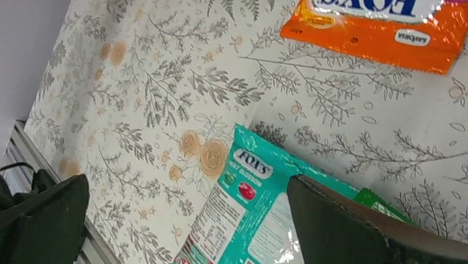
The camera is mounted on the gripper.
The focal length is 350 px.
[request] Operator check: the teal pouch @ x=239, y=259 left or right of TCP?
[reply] Right.
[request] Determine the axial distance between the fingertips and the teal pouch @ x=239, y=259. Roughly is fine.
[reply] 3 cm.
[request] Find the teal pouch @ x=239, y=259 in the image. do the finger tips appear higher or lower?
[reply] Higher.
